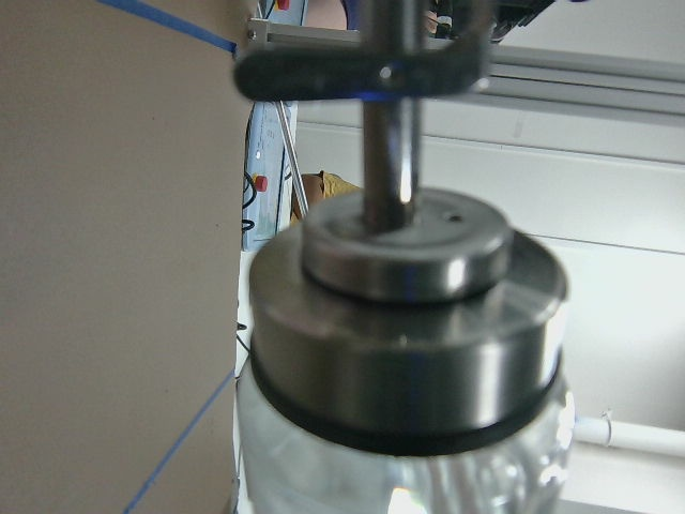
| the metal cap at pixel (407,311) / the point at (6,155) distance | 22.9 cm |
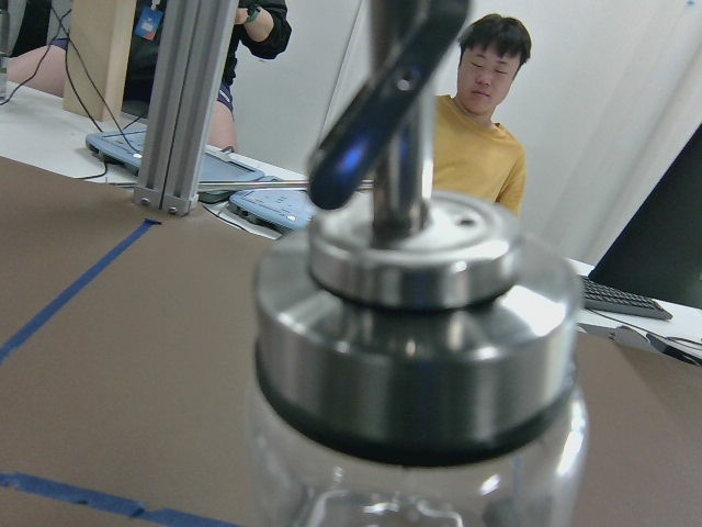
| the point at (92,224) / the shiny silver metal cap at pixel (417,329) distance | 43.7 cm |
